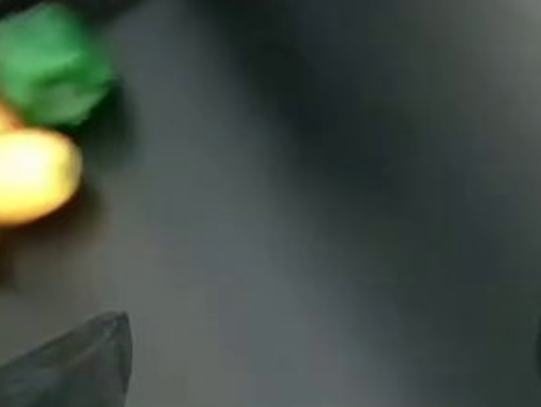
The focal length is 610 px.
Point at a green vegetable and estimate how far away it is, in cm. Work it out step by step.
Position in the image: (51, 75)
Edge pixels: (3, 21), (92, 109)
Span in pixels = sqrt((92 - 3)^2 + (109 - 21)^2) = 125 px
Real span: about 8.5 cm
Depth = focal length * real span / span in pixels = 610 * 8.5 / 125 = 41.5 cm
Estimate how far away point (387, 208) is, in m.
0.377
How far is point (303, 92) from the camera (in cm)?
43.3
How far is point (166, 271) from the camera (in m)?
0.383
